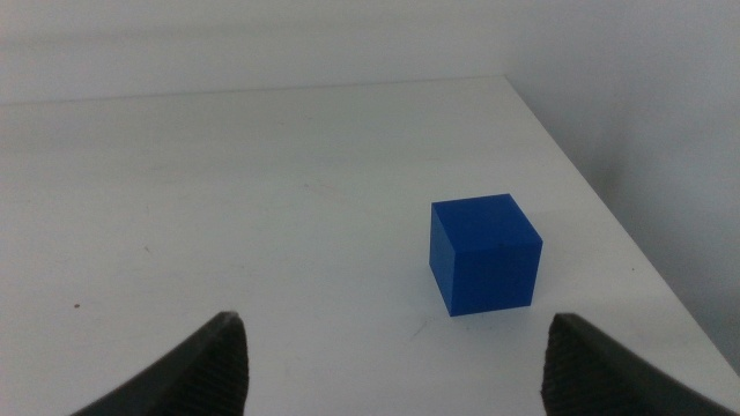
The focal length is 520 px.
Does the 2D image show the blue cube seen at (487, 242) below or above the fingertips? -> In the 2D image, the blue cube seen at (487, 242) is above the fingertips.
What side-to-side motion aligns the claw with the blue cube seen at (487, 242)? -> Should be 6 centimeters to the right.
